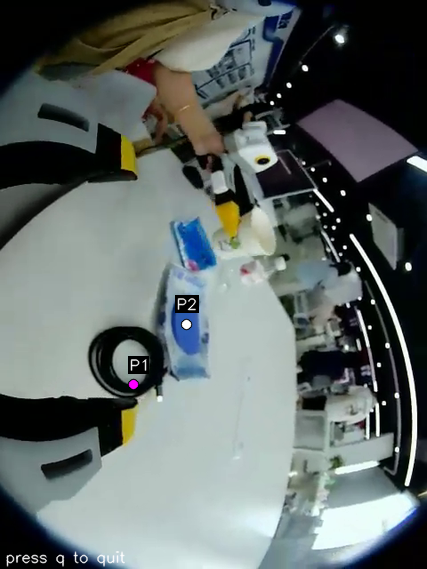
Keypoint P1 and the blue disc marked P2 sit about 5.7 inches from each other.
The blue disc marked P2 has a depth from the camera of 13.2 inches.
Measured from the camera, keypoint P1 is 8.8 inches away.
